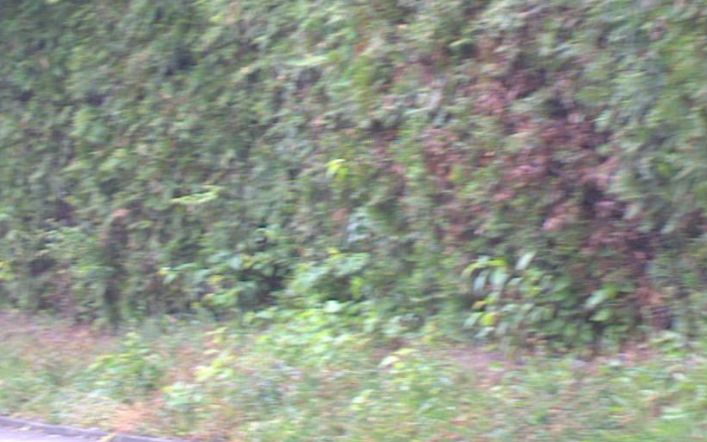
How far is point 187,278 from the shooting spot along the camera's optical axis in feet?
58.7

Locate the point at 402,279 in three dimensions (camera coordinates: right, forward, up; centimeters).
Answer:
(24, 1497, -30)

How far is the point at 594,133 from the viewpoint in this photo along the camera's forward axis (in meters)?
12.5

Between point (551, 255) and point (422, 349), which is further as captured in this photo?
point (422, 349)

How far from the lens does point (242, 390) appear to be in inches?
595

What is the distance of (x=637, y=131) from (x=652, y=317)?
970 millimetres

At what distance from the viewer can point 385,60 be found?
14.5 m

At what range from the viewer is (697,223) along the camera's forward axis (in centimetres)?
1195

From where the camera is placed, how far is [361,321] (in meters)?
15.1

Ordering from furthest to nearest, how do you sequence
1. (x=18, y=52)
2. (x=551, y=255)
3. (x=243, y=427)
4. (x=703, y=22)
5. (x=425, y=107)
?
(x=18, y=52) > (x=243, y=427) > (x=425, y=107) > (x=551, y=255) > (x=703, y=22)

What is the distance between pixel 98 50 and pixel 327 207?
3.90 meters

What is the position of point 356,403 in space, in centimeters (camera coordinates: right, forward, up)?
(2, 1424, -87)

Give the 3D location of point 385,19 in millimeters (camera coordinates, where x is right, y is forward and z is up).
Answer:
(157, 14295, 964)

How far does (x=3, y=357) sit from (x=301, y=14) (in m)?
5.41

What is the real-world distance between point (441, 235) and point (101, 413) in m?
3.59

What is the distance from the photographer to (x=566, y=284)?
42.4 ft

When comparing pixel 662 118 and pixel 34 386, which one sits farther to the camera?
pixel 34 386

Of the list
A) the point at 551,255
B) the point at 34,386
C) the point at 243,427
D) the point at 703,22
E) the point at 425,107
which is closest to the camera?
the point at 703,22

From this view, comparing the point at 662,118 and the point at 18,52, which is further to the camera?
the point at 18,52

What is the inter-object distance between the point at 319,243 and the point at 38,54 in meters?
4.16

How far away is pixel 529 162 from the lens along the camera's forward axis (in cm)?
1294

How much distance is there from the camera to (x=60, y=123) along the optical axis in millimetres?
19335

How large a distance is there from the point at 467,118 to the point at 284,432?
6.88ft
